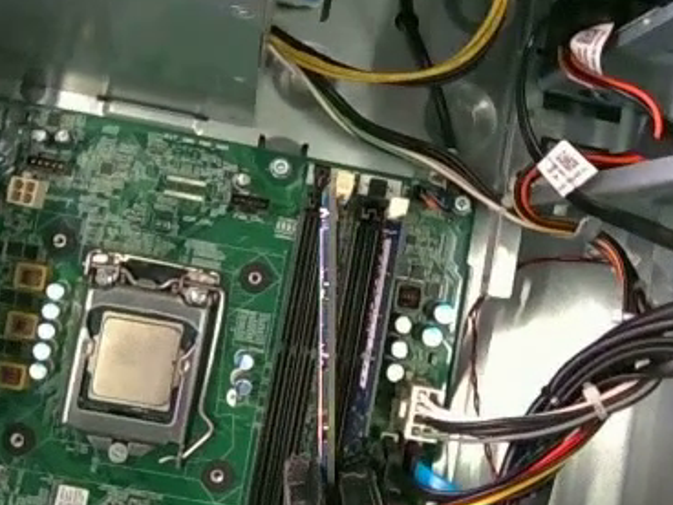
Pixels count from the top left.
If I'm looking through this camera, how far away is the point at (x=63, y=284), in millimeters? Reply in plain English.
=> Around 265 mm.
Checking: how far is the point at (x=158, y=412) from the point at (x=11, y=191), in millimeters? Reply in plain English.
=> Just about 98 mm.
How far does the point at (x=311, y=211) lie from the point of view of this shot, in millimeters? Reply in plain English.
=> Estimated at 276 mm.
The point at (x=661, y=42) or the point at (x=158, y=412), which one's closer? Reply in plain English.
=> The point at (x=661, y=42) is the nearer one.
